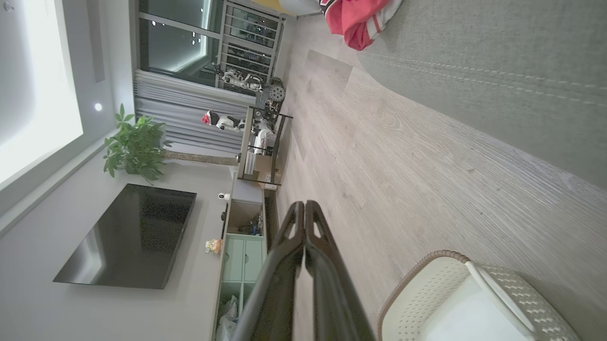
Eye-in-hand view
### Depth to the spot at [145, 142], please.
11.0 feet

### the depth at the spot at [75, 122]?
9.9 feet

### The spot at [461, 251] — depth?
1.7 feet

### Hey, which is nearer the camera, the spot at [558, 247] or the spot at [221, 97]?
The spot at [558, 247]

